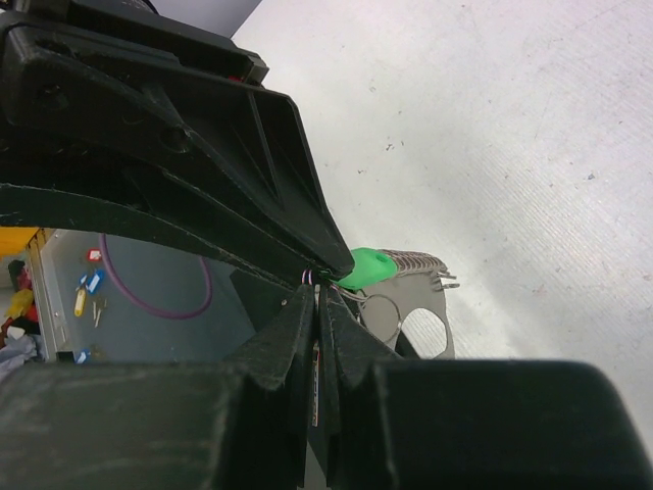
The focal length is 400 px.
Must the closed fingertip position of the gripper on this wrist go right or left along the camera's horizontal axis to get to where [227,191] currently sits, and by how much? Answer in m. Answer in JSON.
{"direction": "left", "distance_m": 0.031}

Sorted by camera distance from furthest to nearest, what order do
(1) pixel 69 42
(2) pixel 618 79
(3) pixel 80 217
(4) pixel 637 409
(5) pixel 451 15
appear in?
(5) pixel 451 15, (2) pixel 618 79, (4) pixel 637 409, (3) pixel 80 217, (1) pixel 69 42

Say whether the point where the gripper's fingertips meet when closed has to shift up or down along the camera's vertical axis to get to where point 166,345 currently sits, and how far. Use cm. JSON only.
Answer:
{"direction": "down", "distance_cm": 13.1}

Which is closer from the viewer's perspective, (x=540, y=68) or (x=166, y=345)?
(x=540, y=68)

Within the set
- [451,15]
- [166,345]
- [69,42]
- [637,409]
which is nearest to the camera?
[69,42]

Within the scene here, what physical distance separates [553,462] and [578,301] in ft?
1.198

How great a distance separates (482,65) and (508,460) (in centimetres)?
46.5

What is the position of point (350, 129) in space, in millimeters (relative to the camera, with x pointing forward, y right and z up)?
(492, 32, 140)

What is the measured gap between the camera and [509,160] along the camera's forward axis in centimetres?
38.6

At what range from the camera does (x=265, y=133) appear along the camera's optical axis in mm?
171

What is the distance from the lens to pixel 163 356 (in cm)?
58.7

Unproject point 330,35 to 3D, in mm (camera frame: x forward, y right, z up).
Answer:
(539, 8, 281)

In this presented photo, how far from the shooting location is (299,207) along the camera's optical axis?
0.160 metres

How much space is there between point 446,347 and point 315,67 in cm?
39.3

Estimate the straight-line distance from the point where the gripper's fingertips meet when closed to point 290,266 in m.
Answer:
0.018

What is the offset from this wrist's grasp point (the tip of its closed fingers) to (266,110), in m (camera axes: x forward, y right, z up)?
(0.019, -0.021, 0.075)

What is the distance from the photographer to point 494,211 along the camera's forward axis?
384mm

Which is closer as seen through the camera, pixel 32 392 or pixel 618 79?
pixel 32 392

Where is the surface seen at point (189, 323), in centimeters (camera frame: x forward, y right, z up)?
(57.1, -19.3, -11.3)

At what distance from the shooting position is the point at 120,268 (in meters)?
0.681

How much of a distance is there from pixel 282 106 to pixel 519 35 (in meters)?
0.353

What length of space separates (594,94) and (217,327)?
1.621ft

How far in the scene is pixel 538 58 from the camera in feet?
1.278

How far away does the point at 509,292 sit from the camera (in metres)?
0.364

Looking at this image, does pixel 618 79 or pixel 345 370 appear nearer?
pixel 345 370

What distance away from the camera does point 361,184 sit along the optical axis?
18.42 inches

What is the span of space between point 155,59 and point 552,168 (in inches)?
13.93
